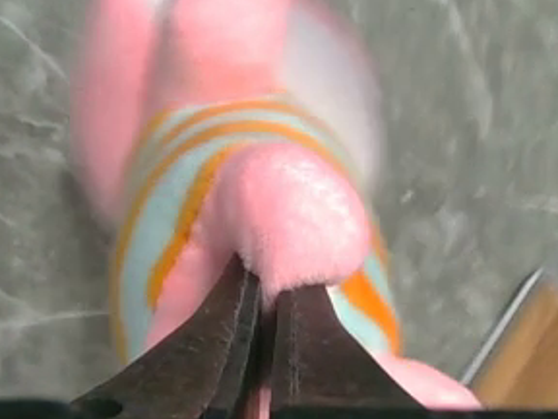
hey which is further back, point column 444, row 92 or point column 28, row 299 Answer: point column 444, row 92
Looking from the camera, how much further away is point column 448, row 109 than point column 101, row 352? A rough figure will do. Don't use digits. Answer: four inches
Tell me how far into the scene point column 396, row 41 sits, measured from the camera. A rough figure will do. Don't use digits. Answer: sixteen inches
Can you measure point column 444, row 92 to point column 28, row 299? A rough figure will do. Don't use digits. Answer: ten inches
How far do you reckon point column 396, row 41 is from point column 448, row 109? A rough figure will do. Don't use digits. Answer: two inches
